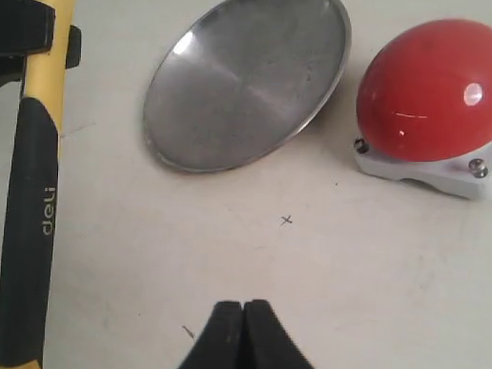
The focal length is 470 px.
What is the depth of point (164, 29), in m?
0.539
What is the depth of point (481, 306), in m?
0.250
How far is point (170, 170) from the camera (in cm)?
42.3
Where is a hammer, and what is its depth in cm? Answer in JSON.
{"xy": [30, 224], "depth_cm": 22.1}
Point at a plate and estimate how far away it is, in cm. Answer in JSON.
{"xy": [249, 80], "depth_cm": 42.0}
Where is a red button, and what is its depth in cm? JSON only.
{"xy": [444, 90], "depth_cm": 24.7}
